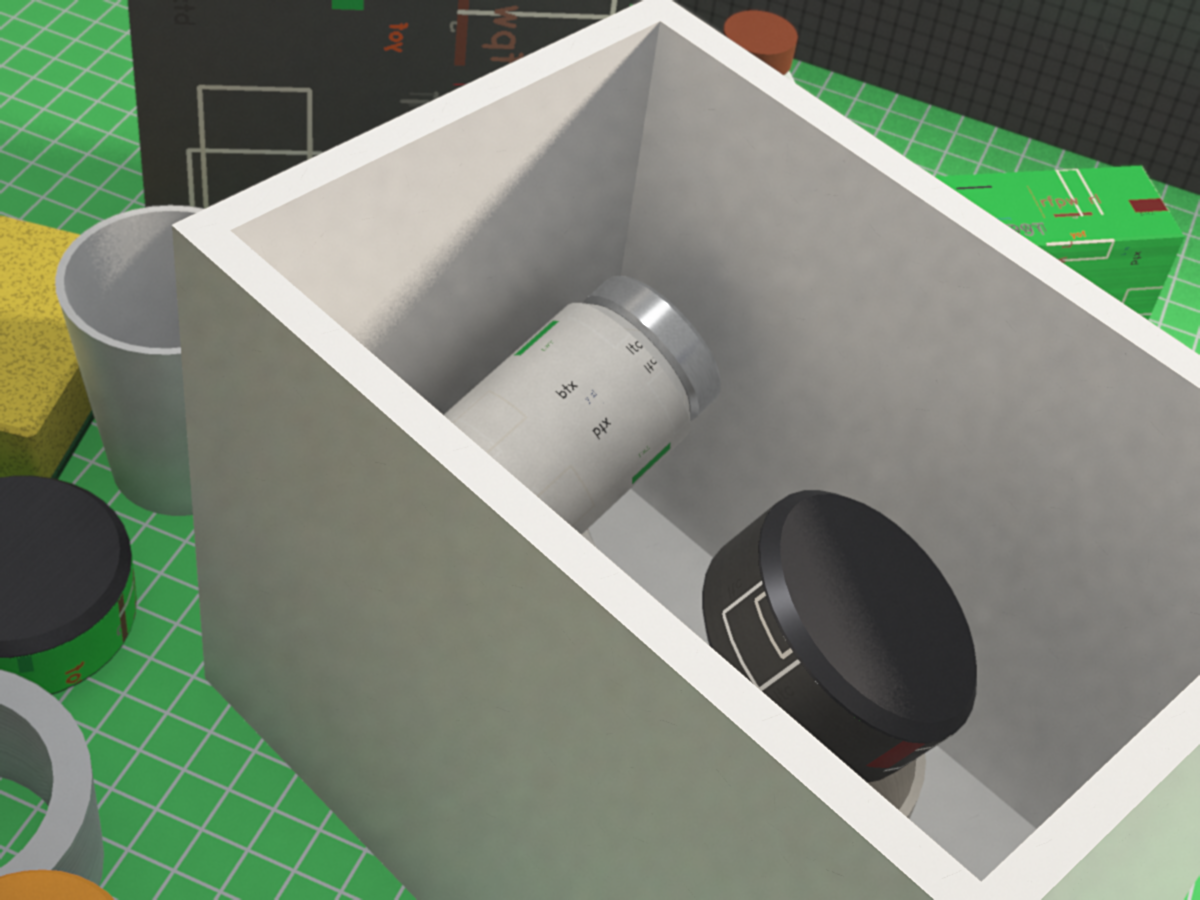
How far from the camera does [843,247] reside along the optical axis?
63.0 centimetres

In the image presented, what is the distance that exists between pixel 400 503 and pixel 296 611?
106 mm

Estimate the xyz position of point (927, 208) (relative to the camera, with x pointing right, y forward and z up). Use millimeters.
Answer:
(101, 594, 75)

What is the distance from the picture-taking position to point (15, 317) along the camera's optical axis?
0.769m

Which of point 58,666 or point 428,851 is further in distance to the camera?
point 58,666

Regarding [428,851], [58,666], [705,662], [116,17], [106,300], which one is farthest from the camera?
[116,17]

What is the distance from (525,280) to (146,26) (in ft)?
0.650

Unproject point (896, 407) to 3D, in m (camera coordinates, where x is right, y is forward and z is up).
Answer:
(0.100, 0.648, 0.014)

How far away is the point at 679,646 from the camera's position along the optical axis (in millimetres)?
466

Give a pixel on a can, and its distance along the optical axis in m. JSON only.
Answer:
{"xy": [844, 629], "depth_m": 0.547}

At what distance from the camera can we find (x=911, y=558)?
1.932ft

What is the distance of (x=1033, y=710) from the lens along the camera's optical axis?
0.670 metres

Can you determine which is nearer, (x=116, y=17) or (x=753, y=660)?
(x=753, y=660)

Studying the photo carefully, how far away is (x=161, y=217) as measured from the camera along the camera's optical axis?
731 millimetres

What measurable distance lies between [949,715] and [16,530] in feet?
1.150

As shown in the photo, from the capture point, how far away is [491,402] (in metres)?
0.638

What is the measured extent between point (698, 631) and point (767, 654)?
20.5 centimetres

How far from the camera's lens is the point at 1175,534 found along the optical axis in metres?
0.582
